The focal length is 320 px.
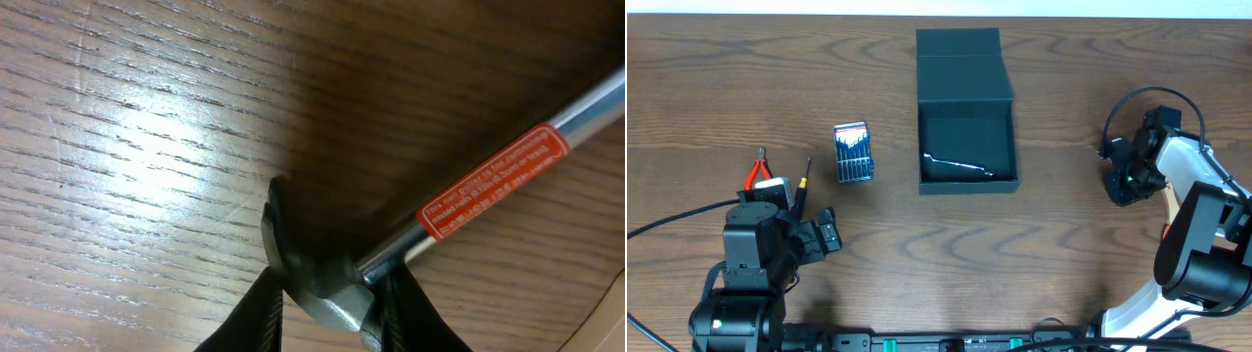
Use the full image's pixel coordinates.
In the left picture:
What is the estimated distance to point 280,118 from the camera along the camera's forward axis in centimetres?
7.8

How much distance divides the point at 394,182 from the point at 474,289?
5.2 cm

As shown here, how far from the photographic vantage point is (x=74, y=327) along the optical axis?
0.11 meters

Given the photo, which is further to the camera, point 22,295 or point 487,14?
point 22,295

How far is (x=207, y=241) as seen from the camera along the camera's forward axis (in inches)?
3.75

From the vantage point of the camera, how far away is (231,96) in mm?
76

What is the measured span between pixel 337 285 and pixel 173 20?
75 millimetres

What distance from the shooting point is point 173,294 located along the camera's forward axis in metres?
0.10

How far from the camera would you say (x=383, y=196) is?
0.09m

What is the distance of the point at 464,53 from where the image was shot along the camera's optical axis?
0.07m

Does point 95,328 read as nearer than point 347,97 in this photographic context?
No

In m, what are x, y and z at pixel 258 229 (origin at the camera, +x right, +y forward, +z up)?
(-0.015, 0.093, -0.016)

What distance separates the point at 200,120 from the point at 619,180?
0.11 meters

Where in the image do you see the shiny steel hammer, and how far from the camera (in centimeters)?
(488, 183), 7.7 centimeters

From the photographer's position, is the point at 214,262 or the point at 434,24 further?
the point at 214,262

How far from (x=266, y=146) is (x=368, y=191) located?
1.21 inches

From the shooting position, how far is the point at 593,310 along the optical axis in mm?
111

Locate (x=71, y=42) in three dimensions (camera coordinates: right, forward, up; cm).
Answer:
(-5.3, 7.0, 2.9)
